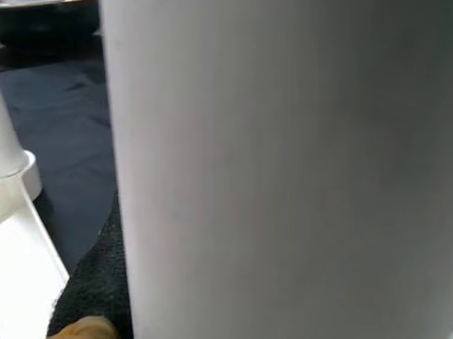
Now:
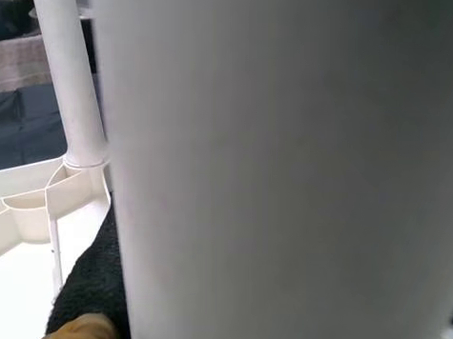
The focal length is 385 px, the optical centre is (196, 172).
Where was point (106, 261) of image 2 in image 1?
on the gripper
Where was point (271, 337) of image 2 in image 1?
out of view
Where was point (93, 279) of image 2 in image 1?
on the gripper
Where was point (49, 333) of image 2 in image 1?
on the gripper
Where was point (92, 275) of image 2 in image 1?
on the gripper
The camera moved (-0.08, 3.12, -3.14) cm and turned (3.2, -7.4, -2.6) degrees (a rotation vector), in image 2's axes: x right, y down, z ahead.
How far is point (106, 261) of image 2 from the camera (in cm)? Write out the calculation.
Same point in image 1: it moves with the camera, so can't triangulate
Estimated depth ≈ 7.5 cm
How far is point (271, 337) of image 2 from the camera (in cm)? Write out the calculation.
Same point in image 1: out of view, so can't triangulate
Estimated depth ≈ 6.1 cm
